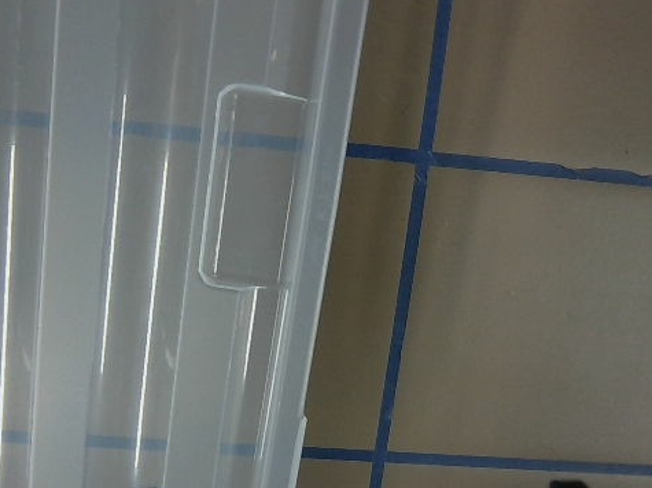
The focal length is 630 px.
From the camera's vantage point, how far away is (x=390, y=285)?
479 mm

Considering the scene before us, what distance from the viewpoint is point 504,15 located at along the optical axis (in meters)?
0.45

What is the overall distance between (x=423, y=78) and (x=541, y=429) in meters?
0.29

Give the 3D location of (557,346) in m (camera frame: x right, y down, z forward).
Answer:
(0.183, 0.081, 0.503)

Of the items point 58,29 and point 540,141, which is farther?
point 540,141

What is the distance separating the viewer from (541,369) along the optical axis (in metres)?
0.51

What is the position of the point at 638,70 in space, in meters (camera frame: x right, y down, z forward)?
(0.224, -0.124, 0.465)

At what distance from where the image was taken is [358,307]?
48.1 centimetres

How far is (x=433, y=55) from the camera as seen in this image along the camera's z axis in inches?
17.66

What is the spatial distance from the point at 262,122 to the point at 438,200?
140 mm

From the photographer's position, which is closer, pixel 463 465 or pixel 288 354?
pixel 288 354

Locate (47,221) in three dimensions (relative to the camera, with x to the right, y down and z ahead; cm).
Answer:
(-19.7, -1.6, 44.5)

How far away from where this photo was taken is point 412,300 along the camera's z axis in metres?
0.48

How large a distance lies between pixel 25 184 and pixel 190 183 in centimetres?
11.4

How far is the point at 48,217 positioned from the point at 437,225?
28.0 cm

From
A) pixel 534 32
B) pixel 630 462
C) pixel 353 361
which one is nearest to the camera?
pixel 534 32

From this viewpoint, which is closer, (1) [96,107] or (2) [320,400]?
(1) [96,107]

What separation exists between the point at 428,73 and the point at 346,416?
0.27m

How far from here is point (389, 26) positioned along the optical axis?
44.2 cm

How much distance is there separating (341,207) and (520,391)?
0.21m

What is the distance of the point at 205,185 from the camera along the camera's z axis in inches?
17.77

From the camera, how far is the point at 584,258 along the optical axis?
1.607 feet

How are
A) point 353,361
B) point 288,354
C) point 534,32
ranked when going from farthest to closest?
point 353,361
point 534,32
point 288,354
